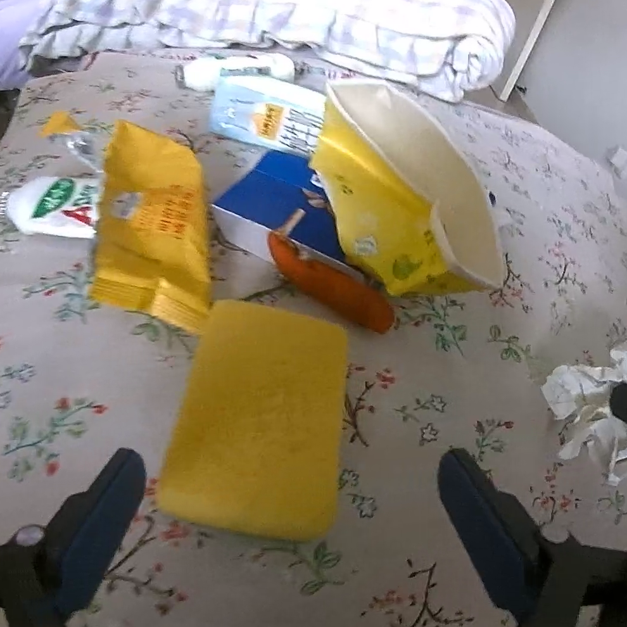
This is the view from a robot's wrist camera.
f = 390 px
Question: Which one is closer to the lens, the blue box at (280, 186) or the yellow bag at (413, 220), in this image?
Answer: The yellow bag

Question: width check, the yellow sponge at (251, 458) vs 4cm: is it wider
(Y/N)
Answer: Y

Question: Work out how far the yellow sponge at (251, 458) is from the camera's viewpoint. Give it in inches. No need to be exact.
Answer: 5in

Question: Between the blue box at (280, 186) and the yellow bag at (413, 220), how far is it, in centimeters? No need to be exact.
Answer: 8cm

